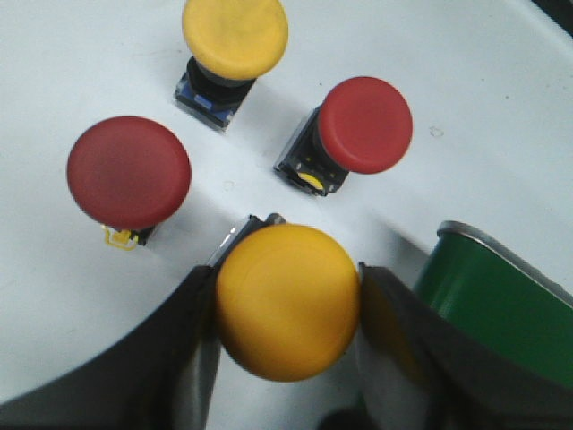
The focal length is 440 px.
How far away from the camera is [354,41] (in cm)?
25.4

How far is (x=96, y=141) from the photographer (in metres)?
0.141

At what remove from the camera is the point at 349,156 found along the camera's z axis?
164 mm

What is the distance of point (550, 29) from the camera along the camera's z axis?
0.955 feet

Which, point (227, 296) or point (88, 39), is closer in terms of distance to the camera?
point (227, 296)

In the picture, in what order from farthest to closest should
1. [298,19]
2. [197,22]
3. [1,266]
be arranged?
1. [298,19]
2. [1,266]
3. [197,22]

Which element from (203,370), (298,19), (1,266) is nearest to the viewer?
(203,370)

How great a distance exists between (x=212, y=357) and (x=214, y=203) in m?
0.120

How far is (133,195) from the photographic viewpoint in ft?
0.466

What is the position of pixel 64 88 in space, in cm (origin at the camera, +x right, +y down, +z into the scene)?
(-10.7, -5.1, 21.1)

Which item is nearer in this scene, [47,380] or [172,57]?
[47,380]

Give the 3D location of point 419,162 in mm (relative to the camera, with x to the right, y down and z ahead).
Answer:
(77, -19, 257)

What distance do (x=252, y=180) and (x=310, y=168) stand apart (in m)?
0.044

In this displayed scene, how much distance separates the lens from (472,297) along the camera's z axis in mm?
177

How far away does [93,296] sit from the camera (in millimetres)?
206

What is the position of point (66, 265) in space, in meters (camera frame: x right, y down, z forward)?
(-0.102, 0.032, 0.204)

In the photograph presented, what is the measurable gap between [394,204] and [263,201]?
7.6 cm

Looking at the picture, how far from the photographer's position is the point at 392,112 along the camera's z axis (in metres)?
0.170

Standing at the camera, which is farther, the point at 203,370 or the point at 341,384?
the point at 341,384

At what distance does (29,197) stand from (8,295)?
44 mm

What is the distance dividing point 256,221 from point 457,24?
188 mm

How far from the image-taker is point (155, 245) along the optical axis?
0.706 feet
